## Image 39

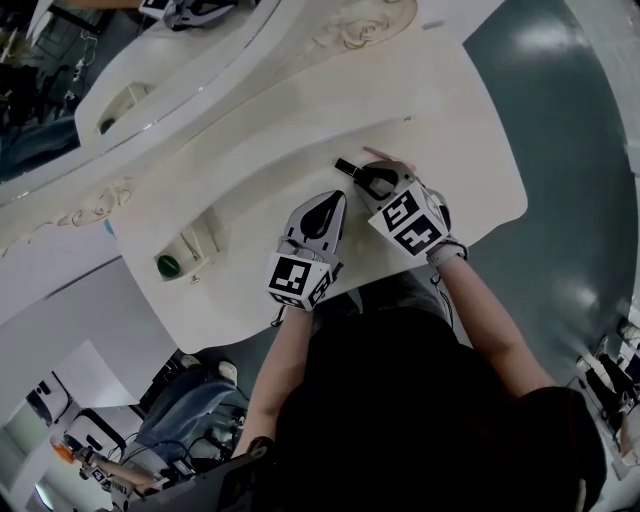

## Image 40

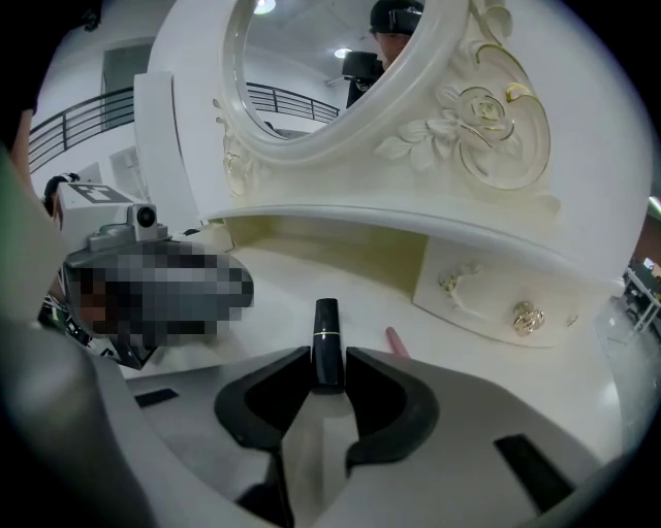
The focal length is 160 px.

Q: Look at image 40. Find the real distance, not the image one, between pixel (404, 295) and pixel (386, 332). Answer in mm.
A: 55 mm
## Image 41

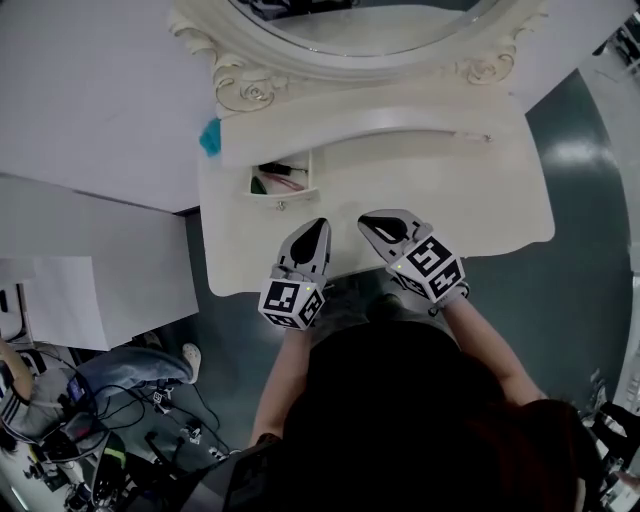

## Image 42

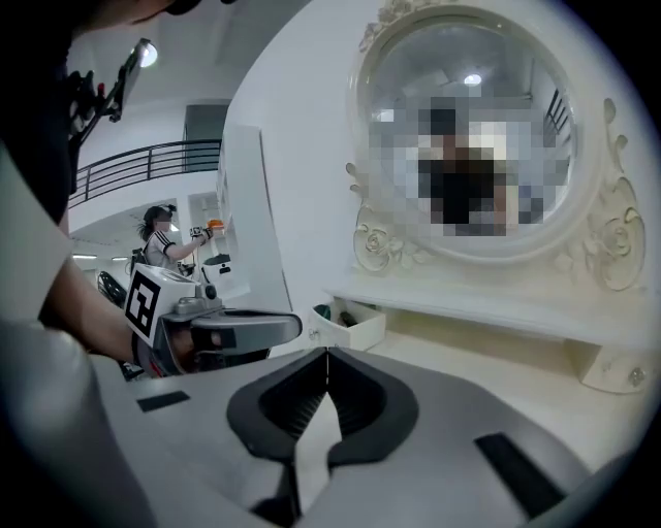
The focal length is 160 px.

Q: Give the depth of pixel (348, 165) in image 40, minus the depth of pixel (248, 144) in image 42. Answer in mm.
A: -580 mm
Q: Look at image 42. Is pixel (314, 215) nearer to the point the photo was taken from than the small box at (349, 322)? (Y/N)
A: N
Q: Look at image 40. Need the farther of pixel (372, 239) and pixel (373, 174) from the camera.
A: pixel (372, 239)
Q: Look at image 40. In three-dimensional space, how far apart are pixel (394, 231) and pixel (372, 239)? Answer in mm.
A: 40 mm
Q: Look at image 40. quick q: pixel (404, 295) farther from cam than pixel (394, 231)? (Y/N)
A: N
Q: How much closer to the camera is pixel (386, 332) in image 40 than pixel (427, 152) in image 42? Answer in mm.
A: 143 mm
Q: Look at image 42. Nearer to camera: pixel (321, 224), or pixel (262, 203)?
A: pixel (321, 224)
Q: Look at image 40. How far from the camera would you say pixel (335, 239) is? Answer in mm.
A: 290 mm
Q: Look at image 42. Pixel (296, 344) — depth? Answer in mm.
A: 330 mm
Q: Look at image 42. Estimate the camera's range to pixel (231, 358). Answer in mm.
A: 130 mm
